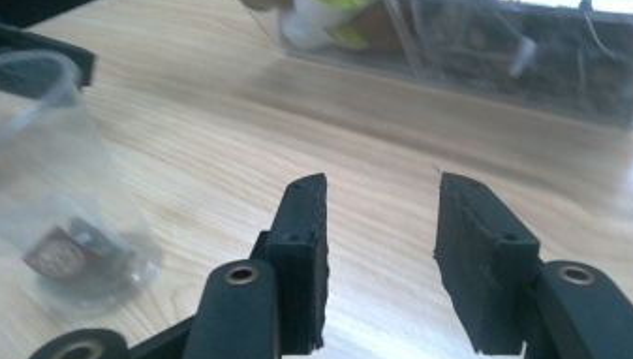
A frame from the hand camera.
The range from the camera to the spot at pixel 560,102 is 0.218 metres.
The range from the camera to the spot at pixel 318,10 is 0.258 metres.
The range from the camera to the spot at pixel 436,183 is 0.205 metres.
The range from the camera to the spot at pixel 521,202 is 0.186 metres.
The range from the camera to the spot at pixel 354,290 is 0.169 metres.
